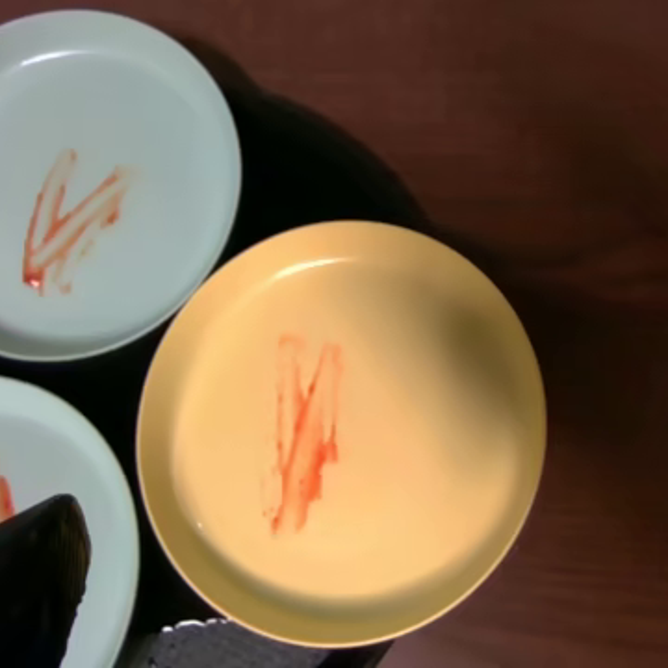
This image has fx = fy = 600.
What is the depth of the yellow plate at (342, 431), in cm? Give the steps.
Physical size ≈ 18.0 cm
Edges: (136, 435), (544, 435)
Apparent size = 544 − 136 = 408 px
Distance = focal length × physical size ÷ apparent size = 600 × 18.0 ÷ 408 = 26.5 cm
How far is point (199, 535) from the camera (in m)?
0.268
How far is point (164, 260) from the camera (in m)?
0.306
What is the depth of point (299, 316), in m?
0.290
